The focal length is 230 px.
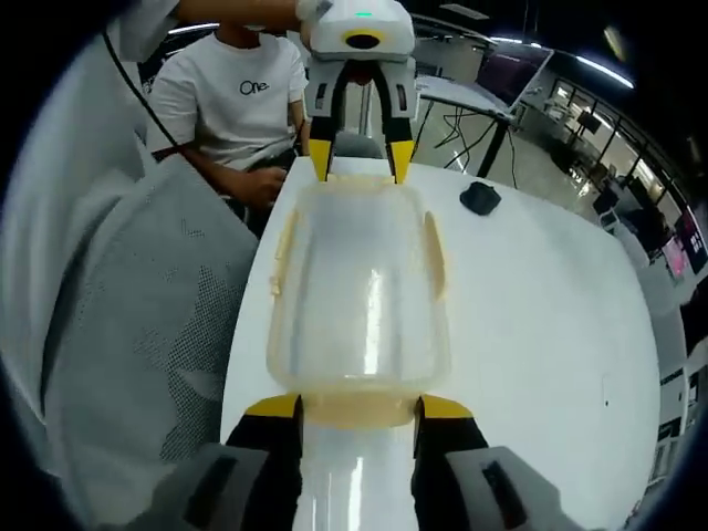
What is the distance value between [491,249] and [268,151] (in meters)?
0.63

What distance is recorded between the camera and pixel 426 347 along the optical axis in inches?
9.07

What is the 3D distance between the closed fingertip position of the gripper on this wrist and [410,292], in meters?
0.10

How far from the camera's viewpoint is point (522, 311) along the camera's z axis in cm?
26.8

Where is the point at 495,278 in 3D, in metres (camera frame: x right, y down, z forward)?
(0.201, -0.003, 0.292)

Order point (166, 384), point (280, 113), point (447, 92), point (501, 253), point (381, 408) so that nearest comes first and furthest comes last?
point (381, 408), point (166, 384), point (501, 253), point (447, 92), point (280, 113)

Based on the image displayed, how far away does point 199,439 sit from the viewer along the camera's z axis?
168 mm

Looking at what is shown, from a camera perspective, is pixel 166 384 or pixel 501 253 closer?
pixel 166 384

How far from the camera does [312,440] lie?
7.19 inches

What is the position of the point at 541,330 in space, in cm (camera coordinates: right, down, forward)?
(27.1, 7.2, 25.4)

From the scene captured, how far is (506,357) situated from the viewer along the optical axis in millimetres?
233

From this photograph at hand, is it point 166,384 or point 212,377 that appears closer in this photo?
point 166,384

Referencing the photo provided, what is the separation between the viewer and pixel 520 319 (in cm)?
26.1

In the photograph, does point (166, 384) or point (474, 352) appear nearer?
point (166, 384)

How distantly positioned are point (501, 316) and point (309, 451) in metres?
0.28

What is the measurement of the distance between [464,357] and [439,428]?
190mm

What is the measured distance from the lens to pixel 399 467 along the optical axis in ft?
0.56

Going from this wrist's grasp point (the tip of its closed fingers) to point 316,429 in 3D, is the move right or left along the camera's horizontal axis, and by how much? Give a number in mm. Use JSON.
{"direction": "left", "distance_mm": 48}

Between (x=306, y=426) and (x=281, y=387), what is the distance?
4.7 centimetres

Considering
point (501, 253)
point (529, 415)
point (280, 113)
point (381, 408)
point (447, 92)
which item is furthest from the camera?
point (280, 113)

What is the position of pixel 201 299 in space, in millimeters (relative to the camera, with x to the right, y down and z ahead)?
(-174, 21, 223)

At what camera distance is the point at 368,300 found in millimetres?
209

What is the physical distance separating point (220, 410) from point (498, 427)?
32.0 centimetres

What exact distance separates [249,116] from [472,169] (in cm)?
191.0

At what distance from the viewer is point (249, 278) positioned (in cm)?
26.6

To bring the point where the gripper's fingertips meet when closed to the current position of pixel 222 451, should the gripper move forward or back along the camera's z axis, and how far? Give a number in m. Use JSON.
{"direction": "back", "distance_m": 0.080}

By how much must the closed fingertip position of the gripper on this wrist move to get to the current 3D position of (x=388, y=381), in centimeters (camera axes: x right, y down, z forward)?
(2.2, 4.3, 8.4)
